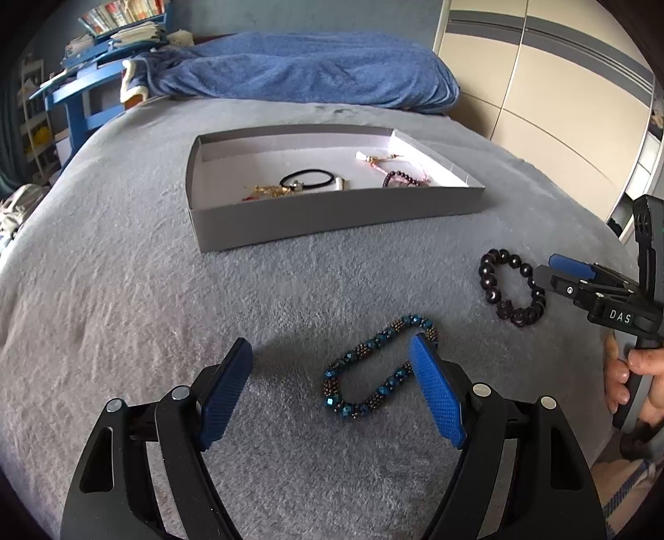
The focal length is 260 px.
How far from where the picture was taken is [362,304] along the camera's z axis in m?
0.15

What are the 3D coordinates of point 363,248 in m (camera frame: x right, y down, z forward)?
(0.023, -0.019, 0.187)

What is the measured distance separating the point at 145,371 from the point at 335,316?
110 mm

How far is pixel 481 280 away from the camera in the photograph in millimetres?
175

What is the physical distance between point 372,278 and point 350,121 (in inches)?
18.69

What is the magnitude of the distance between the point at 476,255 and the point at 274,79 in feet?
2.99

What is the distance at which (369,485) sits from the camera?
79 mm

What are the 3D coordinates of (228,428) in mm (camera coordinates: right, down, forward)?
(-45, 66, 90)

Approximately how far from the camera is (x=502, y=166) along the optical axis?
1.655 ft

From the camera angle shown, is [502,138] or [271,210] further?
[502,138]

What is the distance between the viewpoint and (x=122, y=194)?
0.20m

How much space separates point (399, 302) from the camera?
15.5cm

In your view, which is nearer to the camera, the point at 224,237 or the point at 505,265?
the point at 224,237

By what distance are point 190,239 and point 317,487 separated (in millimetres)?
177

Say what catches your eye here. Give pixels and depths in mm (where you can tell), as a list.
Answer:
- blue beaded bracelet [378, 370]
- pink cord bracelet [390, 164]
- grey tray [332, 220]: 186 mm
- grey bed cover [125, 291]: 128 mm
- black hair tie [307, 181]

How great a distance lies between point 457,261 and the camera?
0.19 metres

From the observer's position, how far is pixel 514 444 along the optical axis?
0.09 meters

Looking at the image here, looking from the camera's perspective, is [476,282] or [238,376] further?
[476,282]
